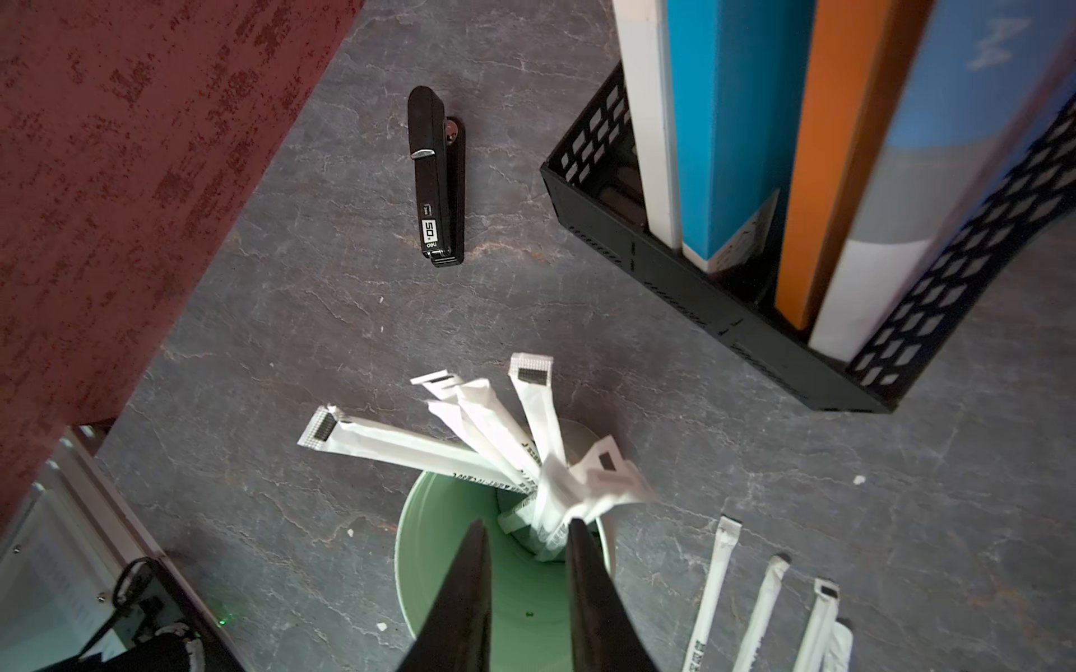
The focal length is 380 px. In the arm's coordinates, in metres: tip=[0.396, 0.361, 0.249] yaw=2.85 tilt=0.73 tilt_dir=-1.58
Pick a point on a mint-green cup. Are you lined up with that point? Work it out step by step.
Mint-green cup: pixel (446, 502)
Where the gripper would land, going straight down: (601, 461)
Gap right in the picture ≈ -0.079 m
Gap up in the picture ≈ -0.013 m
Picture right, in the arm's axes = (cos(yaw), sin(yaw)) = (cos(2.85), sin(2.85)) = (-0.958, 0.287)
Picture up, in the arm's axes = (-sin(yaw), cos(yaw)) = (-0.287, -0.958)
Move = gap right * picture right + gap up * picture up = -0.079 * (-0.958, 0.287) + (-0.013) * (-0.287, -0.958) = (0.079, -0.010) m
Goal = tip + move = (0.396, 0.361) + (0.079, -0.010) = (0.475, 0.351) m
Length of the move = sqrt(0.079^2 + (-0.010)^2) = 0.080 m
Lined up (within 0.02 m)? 0.080 >= 0.02, so no
